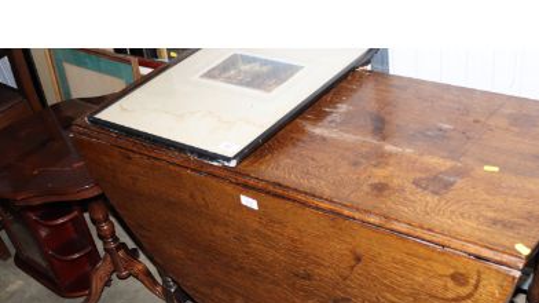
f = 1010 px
- dist the table top at (431, 161) to the framed print at (227, 97): 61 centimeters
- true length of the framed print at (227, 97): 78 centimeters
